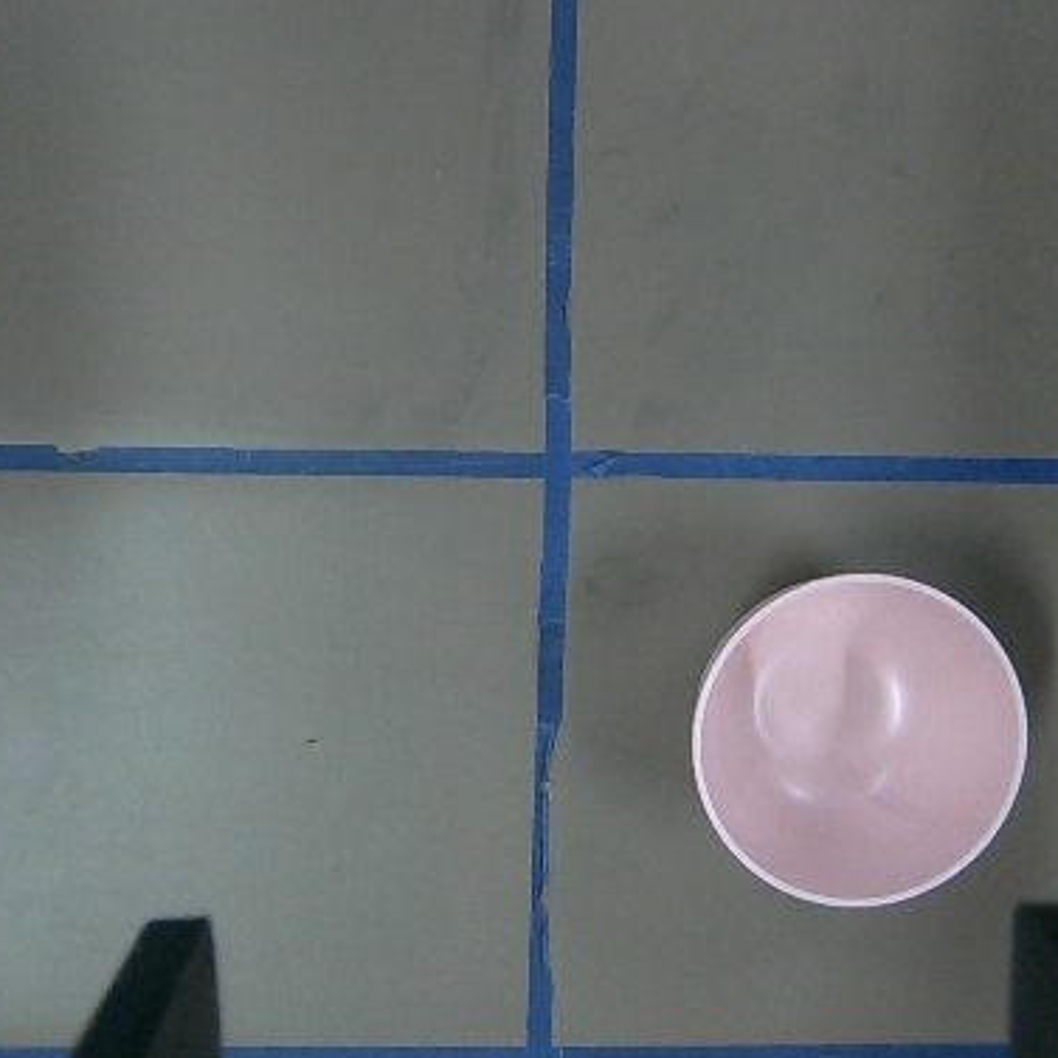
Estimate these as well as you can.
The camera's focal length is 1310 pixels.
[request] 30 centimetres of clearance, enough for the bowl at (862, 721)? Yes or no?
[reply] Yes.
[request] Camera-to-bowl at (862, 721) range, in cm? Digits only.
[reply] 50.9
